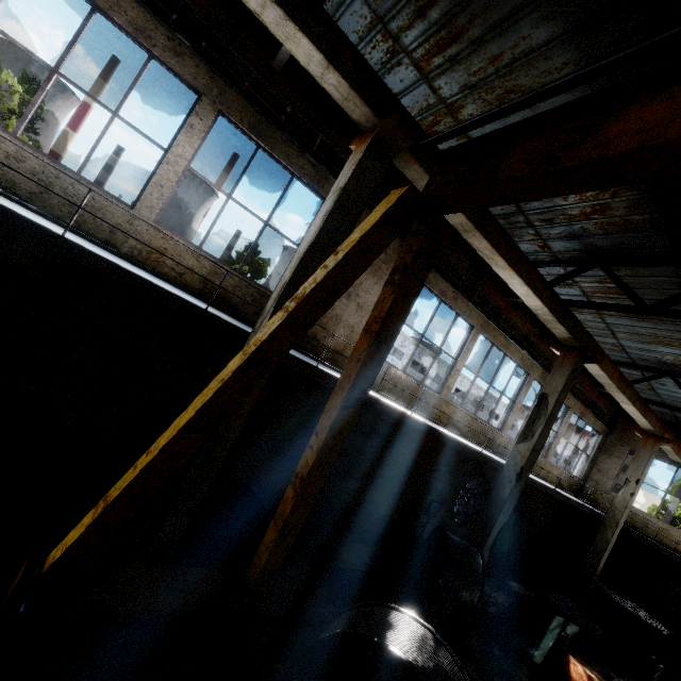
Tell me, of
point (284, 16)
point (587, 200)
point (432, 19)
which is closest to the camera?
point (284, 16)

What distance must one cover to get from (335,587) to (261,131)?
9.59m

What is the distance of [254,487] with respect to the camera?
8.79m

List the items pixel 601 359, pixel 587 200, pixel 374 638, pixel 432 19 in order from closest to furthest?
pixel 374 638 → pixel 432 19 → pixel 587 200 → pixel 601 359

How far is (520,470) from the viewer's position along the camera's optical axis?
9016 mm

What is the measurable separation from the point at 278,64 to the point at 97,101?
3.22 metres

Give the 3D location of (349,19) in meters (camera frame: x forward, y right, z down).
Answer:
(5.83, 0.15, -5.49)

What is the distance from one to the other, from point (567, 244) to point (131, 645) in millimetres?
11073

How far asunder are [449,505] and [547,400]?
19.6ft

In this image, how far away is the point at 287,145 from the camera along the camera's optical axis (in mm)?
7504

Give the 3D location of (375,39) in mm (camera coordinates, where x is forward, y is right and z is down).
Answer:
(5945, 604, -5249)

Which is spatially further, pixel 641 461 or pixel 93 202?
pixel 641 461

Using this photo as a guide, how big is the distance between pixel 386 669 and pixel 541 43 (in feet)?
26.0

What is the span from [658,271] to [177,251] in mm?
10591

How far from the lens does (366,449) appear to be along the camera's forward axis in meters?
10.3

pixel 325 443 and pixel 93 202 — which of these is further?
pixel 93 202

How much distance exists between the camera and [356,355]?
4434 millimetres

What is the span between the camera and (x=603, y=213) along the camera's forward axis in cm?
699

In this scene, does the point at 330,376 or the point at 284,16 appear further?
the point at 330,376

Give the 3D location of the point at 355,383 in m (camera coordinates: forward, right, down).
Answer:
(4.40, 0.20, 0.56)

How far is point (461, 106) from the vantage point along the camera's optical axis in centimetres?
633

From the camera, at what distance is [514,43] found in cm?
495

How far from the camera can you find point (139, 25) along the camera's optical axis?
234 inches
